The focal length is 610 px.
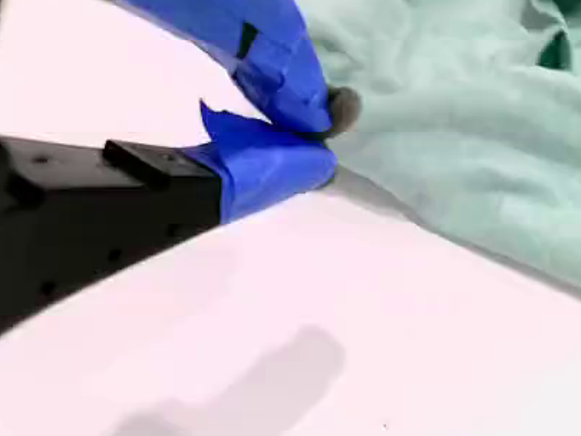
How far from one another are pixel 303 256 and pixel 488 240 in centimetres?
5.9

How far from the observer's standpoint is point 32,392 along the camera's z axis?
196mm

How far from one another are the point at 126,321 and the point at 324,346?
6.2 centimetres

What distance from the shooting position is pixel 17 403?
0.640 feet

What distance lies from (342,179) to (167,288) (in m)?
0.068

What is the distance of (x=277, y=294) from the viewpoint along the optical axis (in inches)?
7.63

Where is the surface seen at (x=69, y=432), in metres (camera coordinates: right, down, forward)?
(-0.056, 0.061, 0.185)

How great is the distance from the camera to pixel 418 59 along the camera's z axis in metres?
0.218

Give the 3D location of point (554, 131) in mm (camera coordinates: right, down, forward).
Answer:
(77, -28, 170)

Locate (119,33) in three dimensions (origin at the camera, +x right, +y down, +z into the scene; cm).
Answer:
(-8.1, -9.9, 31.1)

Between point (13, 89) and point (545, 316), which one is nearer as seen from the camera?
point (545, 316)

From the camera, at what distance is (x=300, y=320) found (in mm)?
186

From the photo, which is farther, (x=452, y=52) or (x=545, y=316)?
(x=452, y=52)

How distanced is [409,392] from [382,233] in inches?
2.18

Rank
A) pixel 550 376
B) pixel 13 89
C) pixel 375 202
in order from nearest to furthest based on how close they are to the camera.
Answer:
pixel 550 376
pixel 375 202
pixel 13 89

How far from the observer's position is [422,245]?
0.625ft

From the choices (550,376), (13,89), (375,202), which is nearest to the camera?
(550,376)

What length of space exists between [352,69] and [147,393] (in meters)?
0.132

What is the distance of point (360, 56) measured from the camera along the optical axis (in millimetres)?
222

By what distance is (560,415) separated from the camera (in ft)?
0.493

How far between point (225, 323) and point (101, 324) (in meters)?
0.039

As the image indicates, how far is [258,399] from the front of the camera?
0.175 metres
